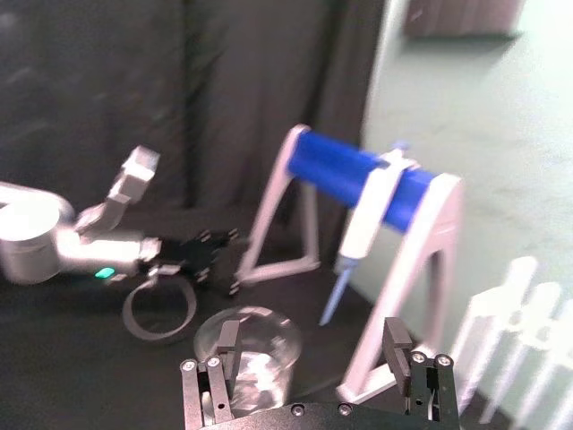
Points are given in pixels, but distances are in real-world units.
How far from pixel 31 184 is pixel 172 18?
18.02 inches

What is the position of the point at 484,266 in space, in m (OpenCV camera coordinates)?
(0.415, 0.106, 0.730)

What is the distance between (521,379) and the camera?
701mm

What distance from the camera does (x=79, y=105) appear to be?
28.14 inches

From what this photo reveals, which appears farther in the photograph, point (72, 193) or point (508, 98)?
point (72, 193)

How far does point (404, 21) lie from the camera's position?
2.705 feet

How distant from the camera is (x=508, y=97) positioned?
26.11 inches

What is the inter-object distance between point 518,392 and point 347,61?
841mm

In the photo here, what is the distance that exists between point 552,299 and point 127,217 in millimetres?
793

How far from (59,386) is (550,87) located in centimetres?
84.8

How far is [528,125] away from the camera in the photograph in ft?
2.094

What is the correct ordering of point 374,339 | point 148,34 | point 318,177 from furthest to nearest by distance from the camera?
point 148,34 > point 318,177 > point 374,339

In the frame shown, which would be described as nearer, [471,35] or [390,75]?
[471,35]

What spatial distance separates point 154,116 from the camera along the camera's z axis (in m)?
0.784

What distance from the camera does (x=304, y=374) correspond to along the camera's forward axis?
1.554 feet

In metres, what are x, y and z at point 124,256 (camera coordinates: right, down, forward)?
(-0.194, 0.049, 0.423)

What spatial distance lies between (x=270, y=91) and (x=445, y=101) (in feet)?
1.335

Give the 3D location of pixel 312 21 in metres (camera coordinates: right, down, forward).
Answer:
(0.065, -0.467, 0.839)

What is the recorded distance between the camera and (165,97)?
77.6 centimetres

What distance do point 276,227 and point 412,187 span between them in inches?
20.33

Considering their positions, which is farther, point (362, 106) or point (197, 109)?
point (362, 106)

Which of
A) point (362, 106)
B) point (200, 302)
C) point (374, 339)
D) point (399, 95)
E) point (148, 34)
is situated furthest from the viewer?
point (362, 106)

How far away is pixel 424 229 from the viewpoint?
0.358 metres
